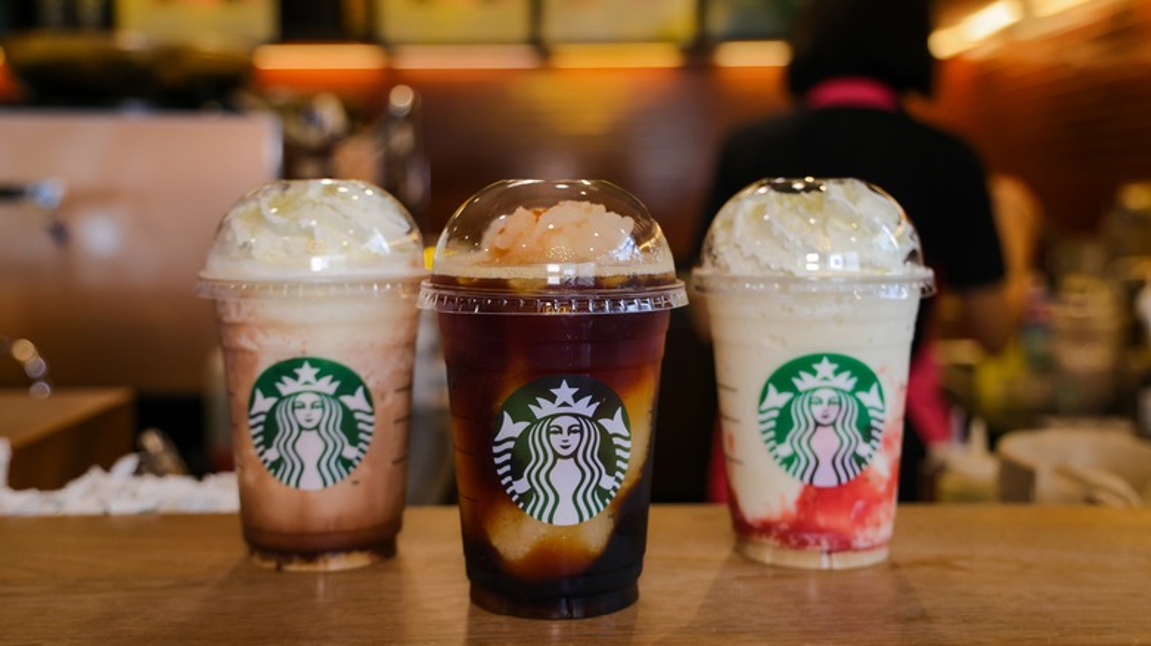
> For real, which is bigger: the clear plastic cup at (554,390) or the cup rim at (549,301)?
clear plastic cup
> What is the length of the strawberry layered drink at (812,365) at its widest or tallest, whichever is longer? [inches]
6.3
